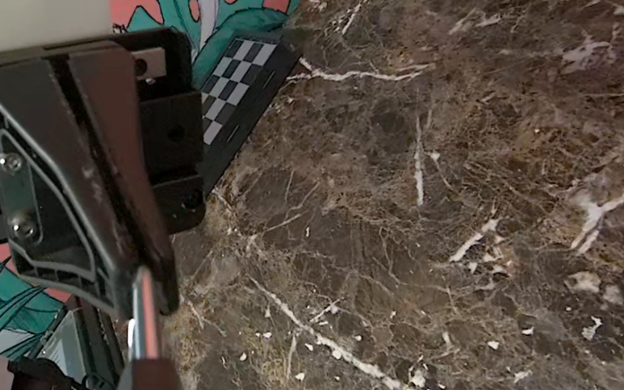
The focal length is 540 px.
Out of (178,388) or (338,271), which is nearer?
(178,388)

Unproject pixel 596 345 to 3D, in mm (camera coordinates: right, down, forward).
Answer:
(141, 74, 353)

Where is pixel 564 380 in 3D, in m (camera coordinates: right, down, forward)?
(0.127, 0.093, 0.353)

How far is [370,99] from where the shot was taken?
1.853 ft

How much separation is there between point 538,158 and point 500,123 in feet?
0.145

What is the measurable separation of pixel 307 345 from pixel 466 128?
204 mm

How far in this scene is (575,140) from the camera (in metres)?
0.419

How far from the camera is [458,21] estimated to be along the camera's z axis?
542 mm

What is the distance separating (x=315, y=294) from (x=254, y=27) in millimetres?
439

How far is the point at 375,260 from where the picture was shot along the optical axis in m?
0.467

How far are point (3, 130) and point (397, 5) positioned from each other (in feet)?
1.760

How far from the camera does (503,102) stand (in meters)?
0.469

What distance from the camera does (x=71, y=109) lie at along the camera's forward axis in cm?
13.1

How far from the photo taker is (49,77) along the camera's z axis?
137mm

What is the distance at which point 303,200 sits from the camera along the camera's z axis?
557 millimetres

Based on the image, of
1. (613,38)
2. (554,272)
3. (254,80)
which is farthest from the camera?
(254,80)

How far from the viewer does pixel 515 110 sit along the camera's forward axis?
0.458 meters

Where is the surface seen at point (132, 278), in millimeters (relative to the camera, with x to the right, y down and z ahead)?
(-36, 16, 105)

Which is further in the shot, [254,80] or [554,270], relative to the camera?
[254,80]

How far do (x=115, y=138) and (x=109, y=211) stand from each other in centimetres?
2.2

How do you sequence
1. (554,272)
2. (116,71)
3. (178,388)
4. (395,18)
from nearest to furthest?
(178,388) < (116,71) < (554,272) < (395,18)

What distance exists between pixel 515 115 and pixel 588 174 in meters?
0.072
